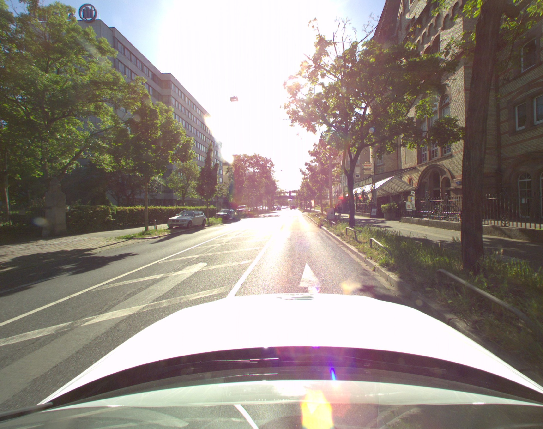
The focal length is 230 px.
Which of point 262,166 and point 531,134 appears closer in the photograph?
point 531,134

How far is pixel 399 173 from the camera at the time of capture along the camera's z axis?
2260cm

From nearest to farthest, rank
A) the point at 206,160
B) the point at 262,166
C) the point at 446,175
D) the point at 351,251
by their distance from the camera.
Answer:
the point at 351,251 < the point at 446,175 < the point at 206,160 < the point at 262,166

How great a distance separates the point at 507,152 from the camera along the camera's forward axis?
12623 mm

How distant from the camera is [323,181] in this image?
22672 millimetres

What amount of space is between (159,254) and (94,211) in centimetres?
1119

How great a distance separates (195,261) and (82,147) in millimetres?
13580

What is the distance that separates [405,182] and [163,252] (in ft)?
70.4

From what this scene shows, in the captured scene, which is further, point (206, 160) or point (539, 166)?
point (206, 160)

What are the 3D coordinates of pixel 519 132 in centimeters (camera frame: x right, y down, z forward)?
(1403, -457, 1179)

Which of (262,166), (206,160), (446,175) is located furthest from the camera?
(262,166)

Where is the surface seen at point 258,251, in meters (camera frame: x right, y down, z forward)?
(-0.41, 1.25, 8.14)

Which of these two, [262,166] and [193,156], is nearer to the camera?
[193,156]

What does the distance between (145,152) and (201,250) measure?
936cm

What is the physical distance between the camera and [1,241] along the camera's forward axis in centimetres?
1200

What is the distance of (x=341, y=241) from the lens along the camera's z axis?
30.7 feet

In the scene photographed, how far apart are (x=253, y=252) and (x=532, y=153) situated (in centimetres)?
1552

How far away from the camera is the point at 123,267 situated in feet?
21.6

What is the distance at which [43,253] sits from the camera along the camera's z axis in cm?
958

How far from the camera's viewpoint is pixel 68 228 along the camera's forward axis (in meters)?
14.8

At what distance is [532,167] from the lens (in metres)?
11.4

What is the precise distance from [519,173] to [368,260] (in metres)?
13.8

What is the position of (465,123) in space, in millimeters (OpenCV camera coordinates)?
(3279, -1503, 3591)
